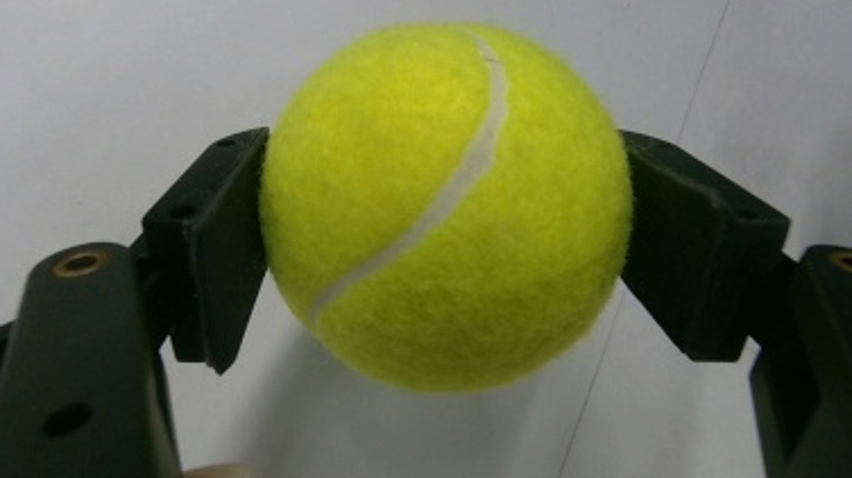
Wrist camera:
[request] Teleop here, how wide is the yellow-green tennis ball so I can set the jaws (m)? Leave out the unit.
[reply] 0.065
[request] So how far away from us is the yellow-green tennis ball in this picture (m)? Leave out the unit.
[reply] 0.071
